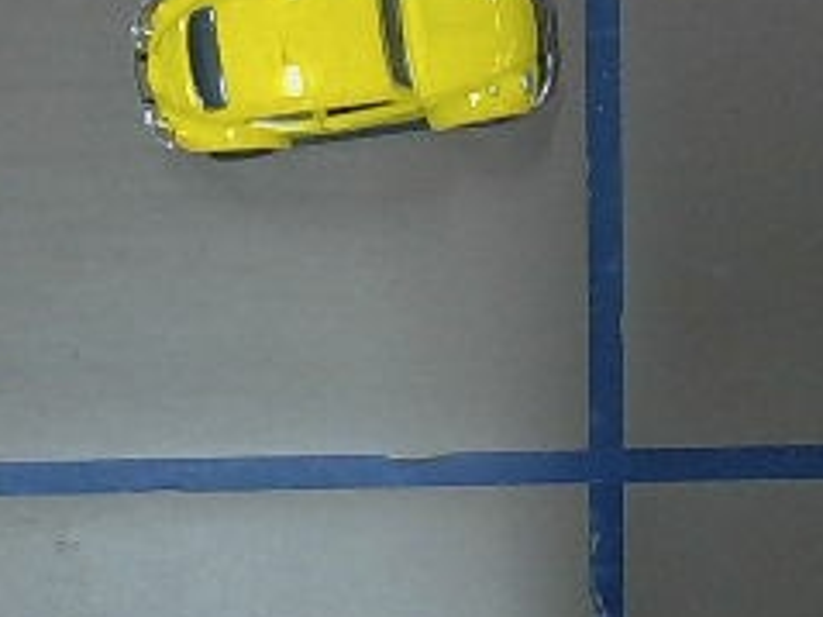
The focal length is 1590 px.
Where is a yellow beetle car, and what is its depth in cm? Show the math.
Pixel: (253, 60)
Opposite edges: (137, 79), (553, 19)
Apparent size = √((553 - 137)² + (79 - 19)²) = 420 px
True size ≈ 11.4 cm
Distance = focal length × true size / apparent size = 1590 × 11.4 / 420 = 43.2 cm
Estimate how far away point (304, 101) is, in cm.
42.0
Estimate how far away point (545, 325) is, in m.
0.459
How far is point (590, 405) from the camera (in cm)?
46.3
